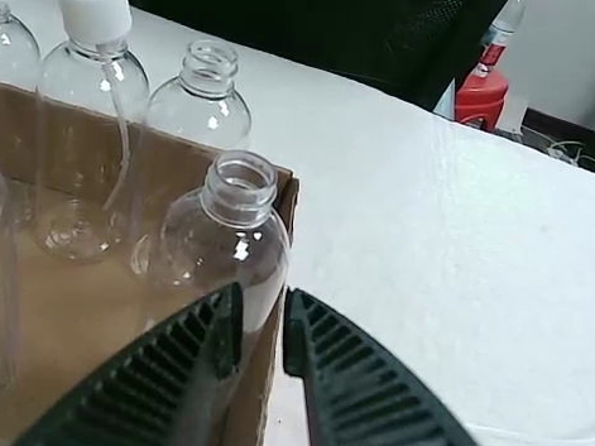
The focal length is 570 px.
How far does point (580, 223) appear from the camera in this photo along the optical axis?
403mm

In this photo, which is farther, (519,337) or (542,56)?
(542,56)

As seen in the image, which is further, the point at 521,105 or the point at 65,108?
the point at 521,105

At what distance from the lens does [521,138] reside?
2247 millimetres

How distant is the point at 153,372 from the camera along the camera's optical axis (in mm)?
103

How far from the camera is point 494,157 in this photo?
435mm

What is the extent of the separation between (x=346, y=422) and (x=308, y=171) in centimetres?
26.9

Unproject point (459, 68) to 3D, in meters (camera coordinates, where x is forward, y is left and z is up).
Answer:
(0.605, -0.170, 0.162)

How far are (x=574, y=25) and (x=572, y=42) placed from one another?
2.51 inches

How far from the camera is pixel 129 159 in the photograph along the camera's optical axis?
0.734 ft

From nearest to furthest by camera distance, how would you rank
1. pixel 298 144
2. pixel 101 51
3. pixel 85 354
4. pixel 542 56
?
pixel 101 51 → pixel 85 354 → pixel 298 144 → pixel 542 56

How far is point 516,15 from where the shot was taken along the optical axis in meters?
1.311

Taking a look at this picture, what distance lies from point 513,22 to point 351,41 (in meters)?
0.888

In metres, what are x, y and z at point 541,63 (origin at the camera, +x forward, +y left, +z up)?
(2.156, -0.908, 0.594)

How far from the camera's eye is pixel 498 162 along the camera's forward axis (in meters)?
0.430

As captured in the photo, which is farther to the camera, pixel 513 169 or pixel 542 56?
pixel 542 56

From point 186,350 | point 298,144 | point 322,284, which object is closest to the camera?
point 186,350

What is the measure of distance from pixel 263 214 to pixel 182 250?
2.5cm

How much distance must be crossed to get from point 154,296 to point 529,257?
261 millimetres

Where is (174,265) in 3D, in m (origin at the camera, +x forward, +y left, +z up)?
(0.159, 0.034, -0.012)

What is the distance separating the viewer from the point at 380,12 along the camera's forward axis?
565 mm

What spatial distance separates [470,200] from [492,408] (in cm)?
15.8

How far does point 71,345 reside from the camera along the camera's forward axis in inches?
8.61
